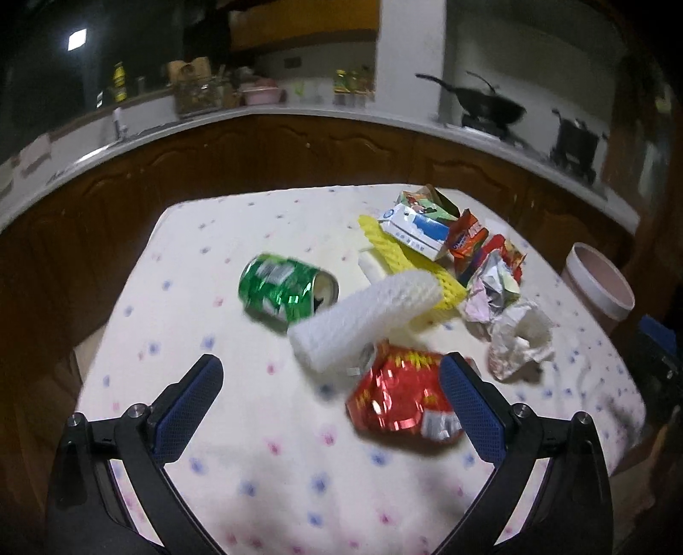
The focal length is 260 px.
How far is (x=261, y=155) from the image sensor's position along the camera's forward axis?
1371 mm

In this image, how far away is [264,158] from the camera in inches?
53.84

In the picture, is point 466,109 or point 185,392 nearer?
point 185,392

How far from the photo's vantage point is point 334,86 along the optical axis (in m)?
1.382

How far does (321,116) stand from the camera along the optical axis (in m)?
1.042

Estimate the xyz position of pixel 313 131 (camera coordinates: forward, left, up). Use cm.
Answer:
(110.6, 7.8, 70.2)

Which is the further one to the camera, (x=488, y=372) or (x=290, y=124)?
(x=290, y=124)

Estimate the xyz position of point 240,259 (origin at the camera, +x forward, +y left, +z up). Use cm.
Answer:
(32.8, 11.6, 2.7)

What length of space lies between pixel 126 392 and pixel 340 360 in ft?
0.657

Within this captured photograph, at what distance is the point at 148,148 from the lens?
2.893 ft

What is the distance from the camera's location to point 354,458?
0.155 m

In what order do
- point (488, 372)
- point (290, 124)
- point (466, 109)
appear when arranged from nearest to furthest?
1. point (488, 372)
2. point (466, 109)
3. point (290, 124)

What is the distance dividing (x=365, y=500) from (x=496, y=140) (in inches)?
44.78

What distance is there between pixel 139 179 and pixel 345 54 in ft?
4.680

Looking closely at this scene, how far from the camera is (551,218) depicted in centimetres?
66.8

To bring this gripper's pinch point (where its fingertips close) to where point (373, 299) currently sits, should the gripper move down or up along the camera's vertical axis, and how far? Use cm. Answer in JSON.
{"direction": "up", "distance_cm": 2.2}

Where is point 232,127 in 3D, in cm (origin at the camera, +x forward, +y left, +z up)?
(119.1, 53.1, 83.5)

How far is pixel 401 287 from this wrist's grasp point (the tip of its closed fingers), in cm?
6.8

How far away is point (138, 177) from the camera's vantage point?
0.900m

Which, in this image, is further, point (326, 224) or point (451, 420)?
point (326, 224)

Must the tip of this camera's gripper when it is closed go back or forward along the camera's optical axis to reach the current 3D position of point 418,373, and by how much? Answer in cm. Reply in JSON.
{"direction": "forward", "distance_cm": 3.4}

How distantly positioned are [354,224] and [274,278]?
0.700ft

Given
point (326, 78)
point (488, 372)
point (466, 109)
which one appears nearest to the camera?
point (488, 372)

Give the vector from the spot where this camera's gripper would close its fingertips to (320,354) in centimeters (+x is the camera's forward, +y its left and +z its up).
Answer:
(3.0, 0.6, -1.2)

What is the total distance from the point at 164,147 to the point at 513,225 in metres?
1.523

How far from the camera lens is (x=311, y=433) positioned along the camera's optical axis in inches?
6.72

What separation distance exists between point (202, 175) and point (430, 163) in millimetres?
1084
